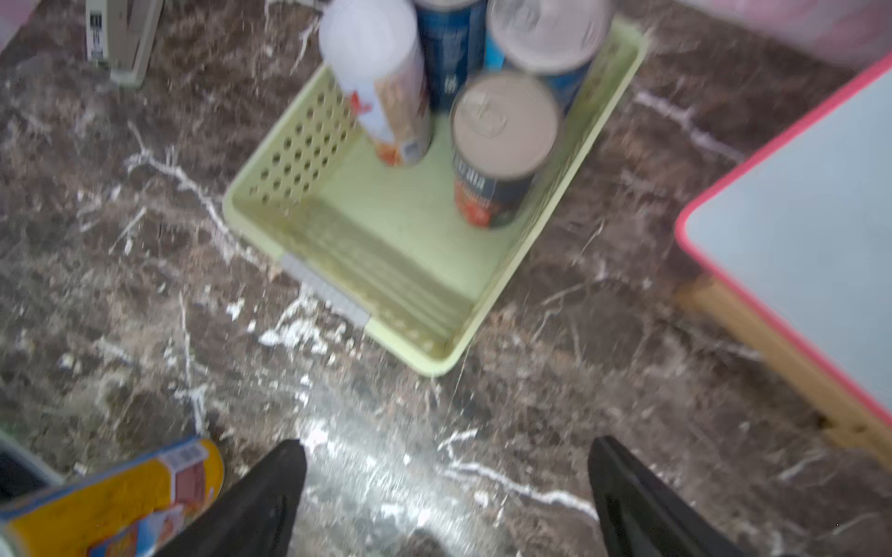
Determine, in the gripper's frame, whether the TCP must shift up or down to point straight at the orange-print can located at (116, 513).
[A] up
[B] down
B

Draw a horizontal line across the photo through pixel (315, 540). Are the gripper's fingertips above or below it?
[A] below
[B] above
B

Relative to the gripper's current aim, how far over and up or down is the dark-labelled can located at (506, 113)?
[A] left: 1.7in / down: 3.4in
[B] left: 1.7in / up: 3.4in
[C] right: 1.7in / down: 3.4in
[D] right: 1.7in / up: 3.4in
D

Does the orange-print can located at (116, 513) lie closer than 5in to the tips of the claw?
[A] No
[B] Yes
A

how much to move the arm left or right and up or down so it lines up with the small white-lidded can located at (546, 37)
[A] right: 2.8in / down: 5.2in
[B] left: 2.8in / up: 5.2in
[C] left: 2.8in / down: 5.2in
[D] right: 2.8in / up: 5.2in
D

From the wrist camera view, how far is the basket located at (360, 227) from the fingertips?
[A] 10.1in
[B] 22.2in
A

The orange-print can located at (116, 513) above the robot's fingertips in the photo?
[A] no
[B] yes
A

